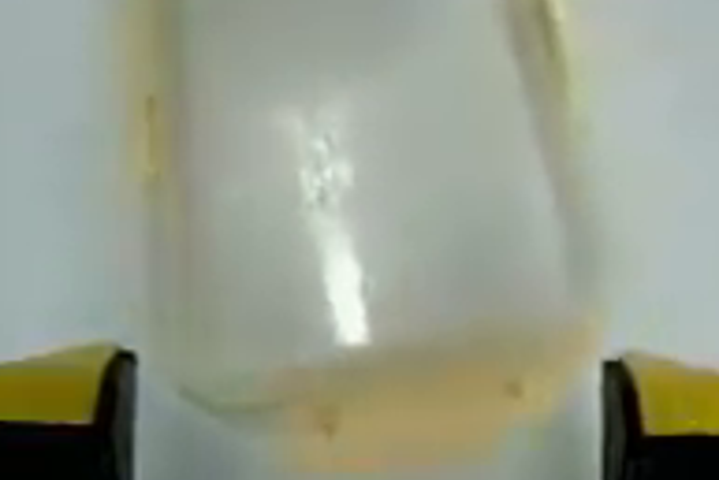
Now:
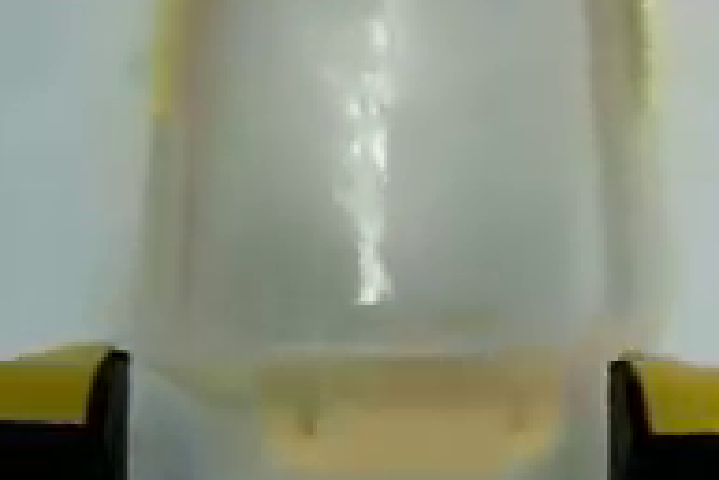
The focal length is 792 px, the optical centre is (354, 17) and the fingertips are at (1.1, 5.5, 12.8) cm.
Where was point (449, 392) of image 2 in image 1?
[442, 381]
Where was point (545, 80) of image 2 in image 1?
[483, 99]
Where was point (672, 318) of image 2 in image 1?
[634, 297]
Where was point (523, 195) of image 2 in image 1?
[479, 201]
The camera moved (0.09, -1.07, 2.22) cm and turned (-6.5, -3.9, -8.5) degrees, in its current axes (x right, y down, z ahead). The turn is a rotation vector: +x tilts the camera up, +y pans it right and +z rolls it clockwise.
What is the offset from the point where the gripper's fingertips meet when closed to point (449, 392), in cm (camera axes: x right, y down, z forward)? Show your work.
Same point in image 1: (442, 381)
Lens distortion: noticeable, but triangulation still works here
Without the rotation = (442, 381) rotated by (6.5, 3.9, 8.5) degrees = (445, 292)
Disparity in y = 292 − 392 = -100 px
Pixels from centre = 292 − 17 = 275 px
Depth = (focal length × move down − pixels from centre × move ahead) / disparity = (792 × (-1.07) − 275 × 2.22) / (-100) = (-847.44 − 610.5) / (-100) = -1457.94 / (-100) = 14.6 cm
Right of the camera ≈ 1.9 cm
Down from the camera ≈ 7.6 cm
Offset = (right, down, depth) − fingertips = (1.9, 7.6, 14.6) − (1.1, 5.5, 12.8) = (0.8, 2.1, 1.8) cm
Would closing now pinch that exact spot? no
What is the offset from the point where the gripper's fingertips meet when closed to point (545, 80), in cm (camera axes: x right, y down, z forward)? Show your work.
Same point in image 1: (483, 99)
Lens distortion: small
Without the rotation = (483, 99) rotated by (6.5, 3.9, 8.5) degrees = (531, 32)
Disparity in y = 32 − 80 = -48 px
Pixels from centre = 32 − 17 = 15 px
Depth = (focal length × move down − pixels from centre × move ahead) / disparity = (792 × (-1.07) − 15 × 2.22) / (-48) = (-847.44 − 33.3) / (-48) = -880.74 / (-48) = 18.3 cm
Right of the camera = (x − centre x) × depth / focal length = (545 − 354) × 18.3 / 792 = 4.4 cm
Down from the camera = (y − centre y) × depth / focal length = (80 − 17) × 18.3 / 792 = 1.5 cm
Offset = (right, down, depth) − fingertips = (4.4, 1.5, 18.3) − (1.1, 5.5, 12.8) = (3.3, -4.0, 5.5) cm
Would closing now pinch that exact spot? no
